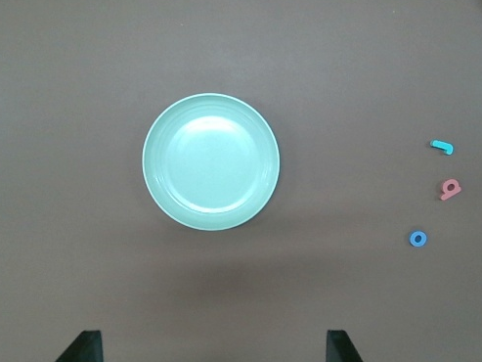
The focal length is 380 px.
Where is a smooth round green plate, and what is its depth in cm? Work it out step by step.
Location: (211, 156)
Endpoints: (143, 161), (279, 161)
Size in pixels = 279 − 143 = 136 px
True size ≈ 19.6 cm
Depth = focal length × true size / size in pixels = 380 × 19.6 / 136 = 54.8 cm
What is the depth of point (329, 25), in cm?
53.7
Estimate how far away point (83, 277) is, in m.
0.599
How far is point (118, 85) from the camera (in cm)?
55.3
